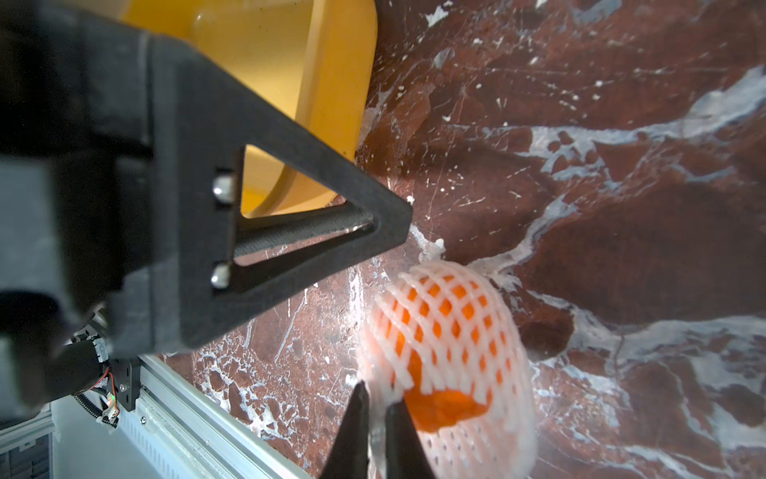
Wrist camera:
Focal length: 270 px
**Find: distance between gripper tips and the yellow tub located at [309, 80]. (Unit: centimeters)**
11.9

